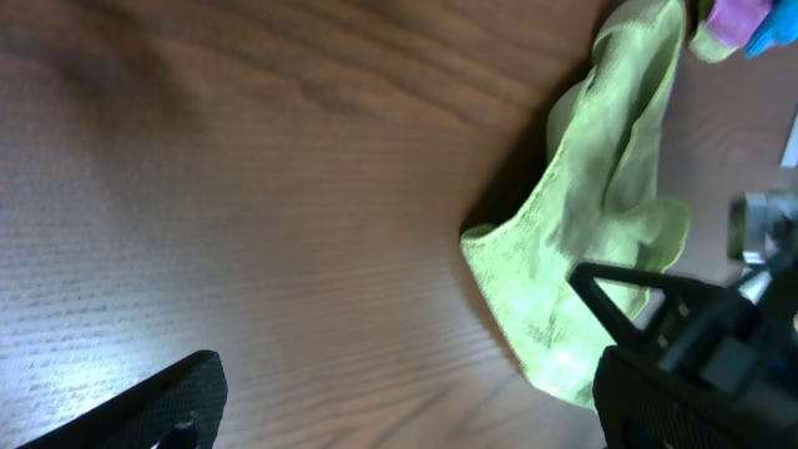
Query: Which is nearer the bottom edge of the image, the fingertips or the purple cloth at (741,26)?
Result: the fingertips
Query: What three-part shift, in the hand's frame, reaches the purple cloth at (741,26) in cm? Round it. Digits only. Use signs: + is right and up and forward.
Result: [30, 7, 32]
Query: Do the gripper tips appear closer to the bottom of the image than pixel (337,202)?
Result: yes
